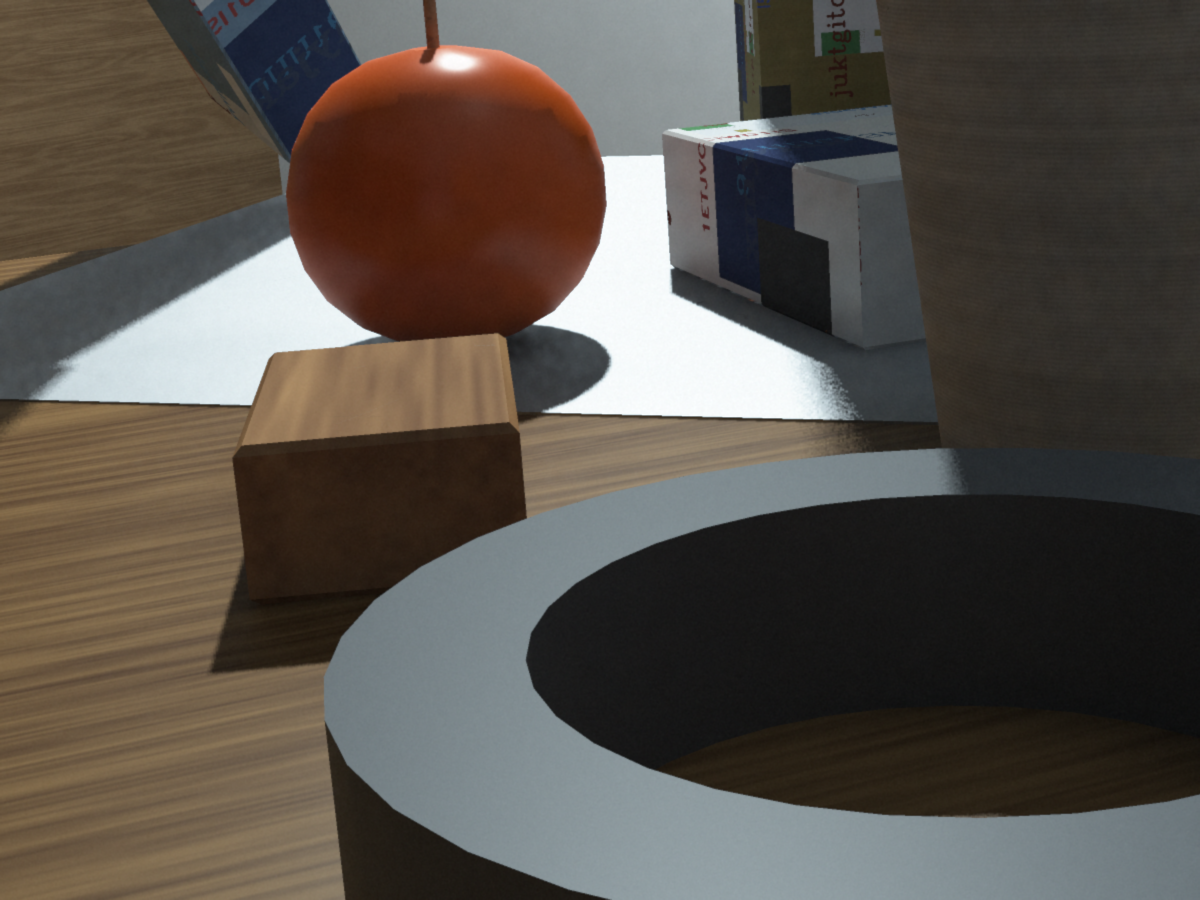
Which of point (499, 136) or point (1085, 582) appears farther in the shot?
point (499, 136)

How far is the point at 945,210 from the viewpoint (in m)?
0.28

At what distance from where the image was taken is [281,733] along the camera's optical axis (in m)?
0.23

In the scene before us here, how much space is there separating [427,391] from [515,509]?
2.7cm

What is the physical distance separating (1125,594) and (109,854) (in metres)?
0.11

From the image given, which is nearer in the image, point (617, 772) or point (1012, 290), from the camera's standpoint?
point (617, 772)

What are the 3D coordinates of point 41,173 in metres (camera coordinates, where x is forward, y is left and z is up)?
(4.153, 1.136, 0.563)

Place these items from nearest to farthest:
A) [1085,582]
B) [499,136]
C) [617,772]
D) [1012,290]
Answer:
1. [617,772]
2. [1085,582]
3. [1012,290]
4. [499,136]

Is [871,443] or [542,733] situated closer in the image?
[542,733]

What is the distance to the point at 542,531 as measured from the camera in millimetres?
213

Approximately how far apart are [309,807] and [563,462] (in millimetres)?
124

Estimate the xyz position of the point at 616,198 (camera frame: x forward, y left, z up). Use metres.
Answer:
(0.583, -0.005, 0.072)

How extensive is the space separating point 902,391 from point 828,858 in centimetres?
21.9

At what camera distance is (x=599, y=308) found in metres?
0.44

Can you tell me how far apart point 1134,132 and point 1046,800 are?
97 millimetres

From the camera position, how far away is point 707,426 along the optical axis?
340 mm

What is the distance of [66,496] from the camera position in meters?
0.33

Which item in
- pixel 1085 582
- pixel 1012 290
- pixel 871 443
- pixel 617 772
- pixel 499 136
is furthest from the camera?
pixel 499 136

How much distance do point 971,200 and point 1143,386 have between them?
0.110ft

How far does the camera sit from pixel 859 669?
220 mm

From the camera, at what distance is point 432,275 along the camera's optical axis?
382mm

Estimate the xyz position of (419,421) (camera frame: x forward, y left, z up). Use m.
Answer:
(0.269, 0.024, 0.004)

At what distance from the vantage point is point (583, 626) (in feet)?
0.65
